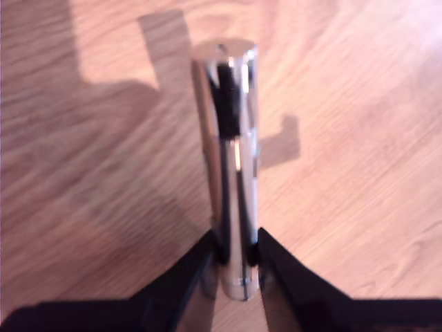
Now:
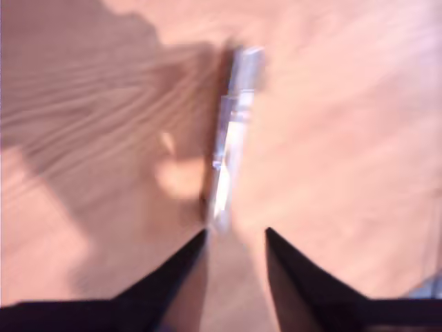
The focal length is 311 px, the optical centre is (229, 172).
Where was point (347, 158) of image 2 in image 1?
[393, 171]
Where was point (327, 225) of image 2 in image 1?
[375, 259]
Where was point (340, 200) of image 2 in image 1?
[388, 225]
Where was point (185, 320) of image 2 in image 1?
on the gripper
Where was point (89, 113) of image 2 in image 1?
[24, 172]
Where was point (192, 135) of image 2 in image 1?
[184, 177]
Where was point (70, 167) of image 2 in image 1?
[10, 254]
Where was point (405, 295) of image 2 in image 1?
out of view
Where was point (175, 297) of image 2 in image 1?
on the gripper
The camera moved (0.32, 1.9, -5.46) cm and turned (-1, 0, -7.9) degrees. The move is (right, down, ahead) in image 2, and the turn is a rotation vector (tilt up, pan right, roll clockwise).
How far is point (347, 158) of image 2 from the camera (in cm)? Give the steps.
Same point in image 1: (393, 171)
Lens distortion: small
Without the rotation = (393, 171) rotated by (1, 0, 7.9) degrees = (392, 188)
Disparity in x = 392 − 347 = 45 px
Pixels from centre = 392 − 229 = 163 px
Depth = (focal length × move right − pixels from centre × move ahead) / disparity = (311 × 0.32 − 163 × (-5.46)) / 45 = (99.52 − (-889.98)) / 45 = 989.5 / 45 = 22.0 cm
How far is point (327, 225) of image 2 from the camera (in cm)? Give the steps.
Same point in image 1: (375, 259)
Lens distortion: small
Without the rotation = (375, 259) rotated by (1, 0, 7.9) degrees = (361, 272)
Disparity in y = 272 − 225 = 47 px
Pixels from centre = 272 − 172 = 100 px
Depth = (focal length × move down − pixels from centre × move ahead) / disparity = (311 × 1.9 − 100 × (-5.46)) / 47 = (590.9 − (-546)) / 47 = 1136.9 / 47 = 24.2 cm
